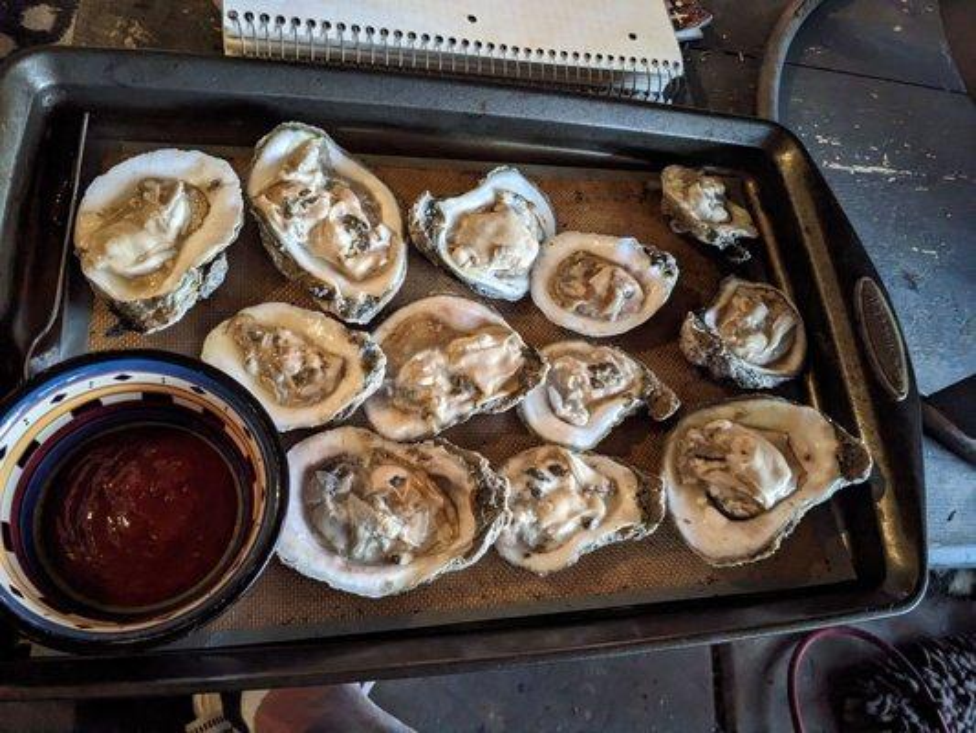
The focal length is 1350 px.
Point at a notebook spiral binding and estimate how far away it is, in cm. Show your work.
Position in the image: (447, 55)
Edge pixels: (227, 30), (678, 81)
Span in pixels = sqrt((678 - 227)^2 + (81 - 30)^2) = 454 px
Physical span ≈ 26.5 cm
Distance = focal length * physical span / span in pixels = 1350 * 26.5 / 454 = 78.8 cm
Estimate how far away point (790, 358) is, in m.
0.784
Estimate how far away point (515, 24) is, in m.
0.806
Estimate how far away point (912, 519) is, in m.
0.738
